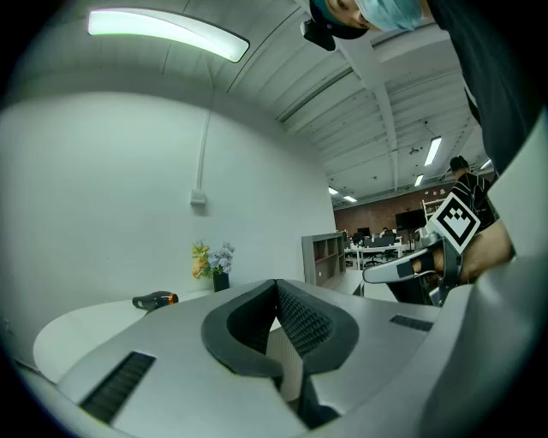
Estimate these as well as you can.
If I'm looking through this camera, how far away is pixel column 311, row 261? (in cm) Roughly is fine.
The depth is 127 centimetres.
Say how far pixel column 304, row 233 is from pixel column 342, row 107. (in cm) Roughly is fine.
Just about 178 centimetres.
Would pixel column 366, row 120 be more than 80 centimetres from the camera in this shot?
Yes.
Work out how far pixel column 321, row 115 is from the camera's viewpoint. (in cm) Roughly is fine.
Pixel column 321, row 115 sits about 149 centimetres away.
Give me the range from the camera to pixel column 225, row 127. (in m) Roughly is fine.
About 0.99 metres.
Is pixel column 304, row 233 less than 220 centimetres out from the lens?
Yes.
